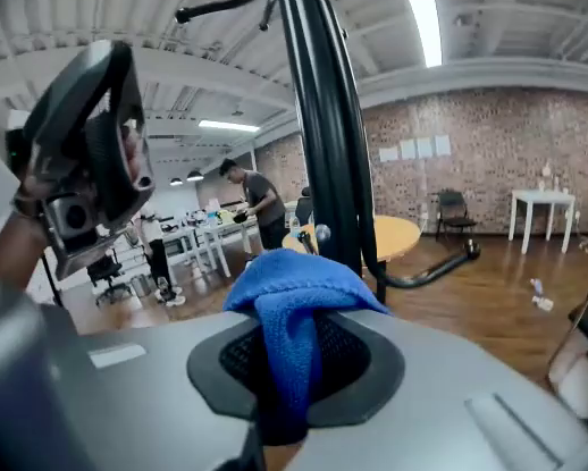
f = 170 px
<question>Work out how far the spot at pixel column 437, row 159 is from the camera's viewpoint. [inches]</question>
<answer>80.3in</answer>
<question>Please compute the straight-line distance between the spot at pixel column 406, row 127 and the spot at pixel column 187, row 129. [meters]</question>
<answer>4.560m</answer>
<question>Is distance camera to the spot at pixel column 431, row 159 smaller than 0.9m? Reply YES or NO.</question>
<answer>NO</answer>
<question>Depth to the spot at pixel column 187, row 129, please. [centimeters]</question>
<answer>321.7cm</answer>
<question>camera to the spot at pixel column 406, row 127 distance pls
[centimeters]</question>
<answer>215.3cm</answer>
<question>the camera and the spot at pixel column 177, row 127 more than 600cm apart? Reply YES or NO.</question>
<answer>NO</answer>
